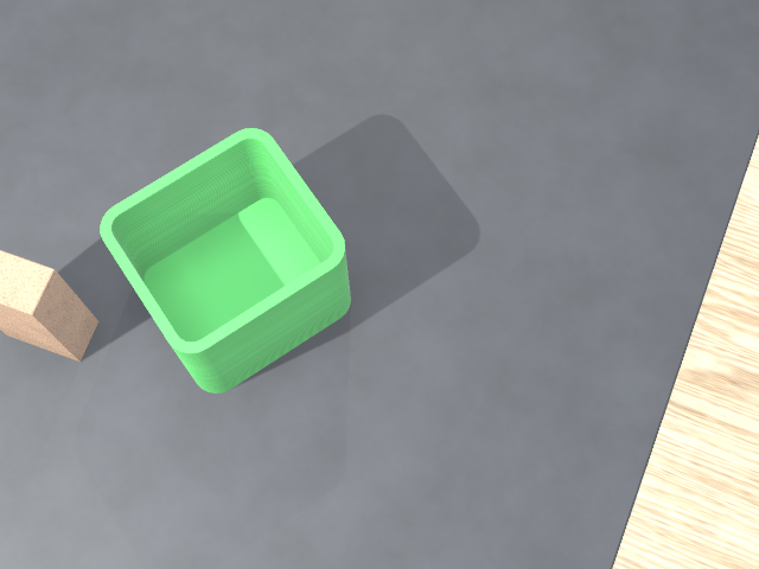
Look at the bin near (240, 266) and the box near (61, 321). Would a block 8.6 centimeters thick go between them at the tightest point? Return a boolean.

false

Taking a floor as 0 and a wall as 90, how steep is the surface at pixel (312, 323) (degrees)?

90°

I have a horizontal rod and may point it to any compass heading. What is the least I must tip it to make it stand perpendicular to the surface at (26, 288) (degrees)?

90°

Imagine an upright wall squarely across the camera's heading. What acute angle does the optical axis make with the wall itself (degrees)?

19°

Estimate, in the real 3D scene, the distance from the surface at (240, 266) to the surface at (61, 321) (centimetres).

16.4 centimeters

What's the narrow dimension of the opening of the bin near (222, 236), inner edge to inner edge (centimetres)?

12.1 centimeters

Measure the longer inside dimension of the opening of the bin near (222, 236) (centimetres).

13.6 centimeters

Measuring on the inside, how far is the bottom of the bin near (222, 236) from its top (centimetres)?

11.9 centimeters

